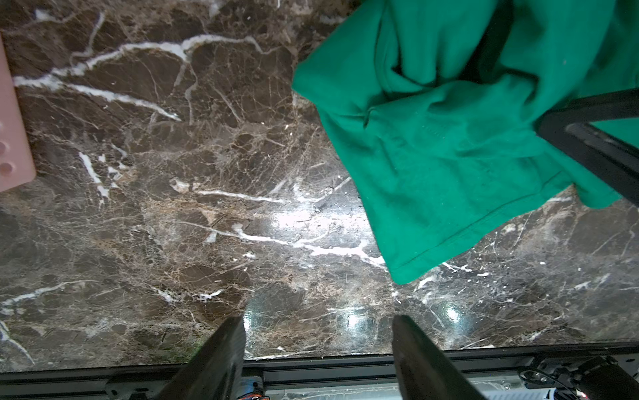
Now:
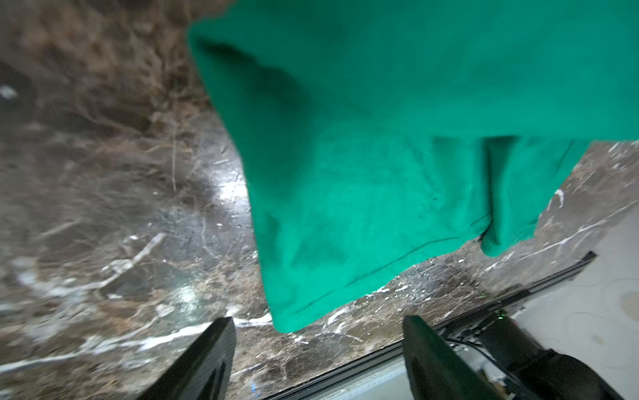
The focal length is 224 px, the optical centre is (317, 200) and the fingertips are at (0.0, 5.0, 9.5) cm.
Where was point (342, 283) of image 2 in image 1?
[433, 243]
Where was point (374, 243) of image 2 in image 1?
[449, 211]
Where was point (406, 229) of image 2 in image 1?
[474, 196]
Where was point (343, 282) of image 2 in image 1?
[434, 243]
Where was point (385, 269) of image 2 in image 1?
[467, 230]
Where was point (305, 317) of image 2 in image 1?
[411, 270]
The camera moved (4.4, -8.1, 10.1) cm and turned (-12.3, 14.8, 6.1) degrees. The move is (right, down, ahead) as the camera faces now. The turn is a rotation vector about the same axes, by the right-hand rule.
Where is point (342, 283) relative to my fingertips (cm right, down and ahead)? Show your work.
Match in image 1: (433, 243)
Lens distortion: small
Without the rotation = (433, 243) rotated by (12.3, -14.8, -6.1) degrees = (367, 184)
Disparity in y = 184 − 283 = -99 px
Pixels from centre = 184 − 200 = -16 px
Depth = (focal length × move down − pixels from centre × move ahead) / disparity = (224 × (-8.1) − (-16) × 10.1) / (-99) = (-1814.4 − (-161.6)) / (-99) = -1652.8 / (-99) = 16.7 cm
Right of the camera ≈ 1.9 cm
Down from the camera ≈ 5.8 cm
From the fingertips = (right, down, depth) − fingertips = (1.9, 5.8, 16.7) − (0.0, 5.0, 9.5) = (1.9, 0.8, 7.2) cm
If I closed now, would that point be between the fingertips? no
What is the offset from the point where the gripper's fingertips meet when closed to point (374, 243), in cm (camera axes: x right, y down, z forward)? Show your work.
Match in image 1: (449, 211)
Lens distortion: small
Without the rotation = (449, 211) rotated by (12.3, -14.8, -6.1) degrees = (379, 154)
Disparity in y = 154 − 243 = -89 px
Pixels from centre = 154 − 200 = -46 px
Depth = (focal length × move down − pixels from centre × move ahead) / disparity = (224 × (-8.1) − (-46) × 10.1) / (-89) = (-1814.4 − (-464.6)) / (-89) = -1349.8 / (-89) = 15.2 cm
Right of the camera ≈ 3.8 cm
Down from the camera ≈ 2.7 cm
From the fingertips = (right, down, depth) − fingertips = (3.8, 2.7, 15.2) − (0.0, 5.0, 9.5) = (3.8, -2.3, 5.7) cm
If I closed now, would that point be between the fingertips? no
